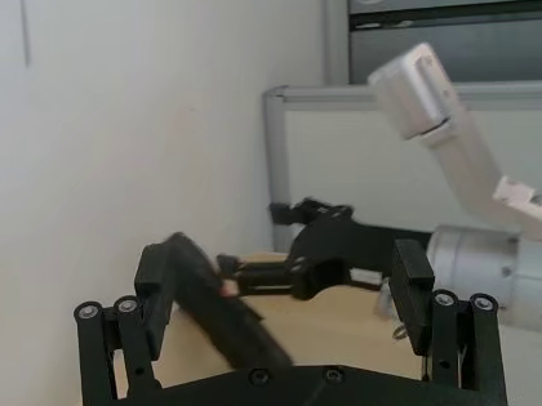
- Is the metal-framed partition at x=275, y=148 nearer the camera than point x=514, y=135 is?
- No
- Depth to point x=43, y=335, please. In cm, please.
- 41.8cm
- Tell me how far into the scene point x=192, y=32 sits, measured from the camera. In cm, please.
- 56.4cm
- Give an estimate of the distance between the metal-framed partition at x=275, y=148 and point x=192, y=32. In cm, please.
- 25.4cm
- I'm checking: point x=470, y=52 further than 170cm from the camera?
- No
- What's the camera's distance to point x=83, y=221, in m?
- 0.445m
